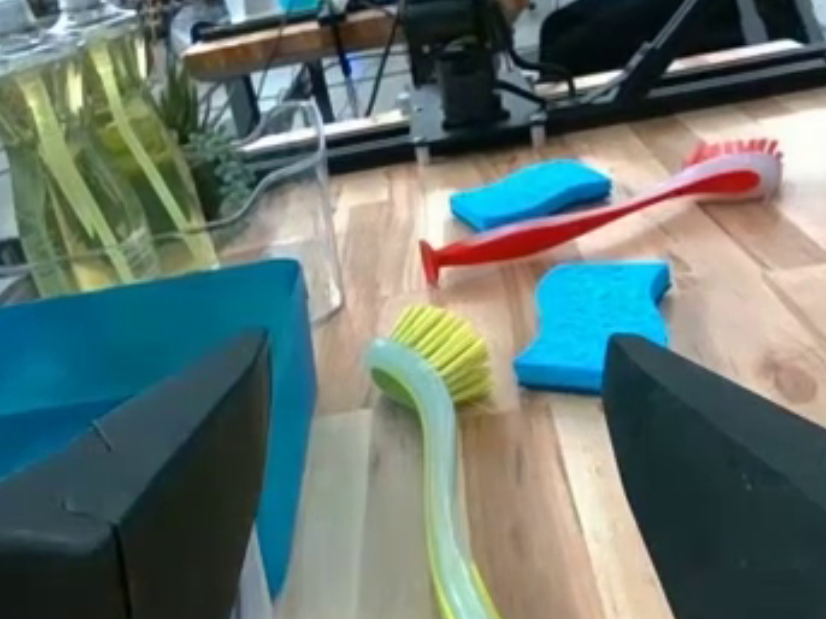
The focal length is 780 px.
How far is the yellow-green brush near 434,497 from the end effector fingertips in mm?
The gap is 233 millimetres.
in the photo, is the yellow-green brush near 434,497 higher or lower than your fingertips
The yellow-green brush near 434,497 is lower in the photo.
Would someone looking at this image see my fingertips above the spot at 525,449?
Yes.
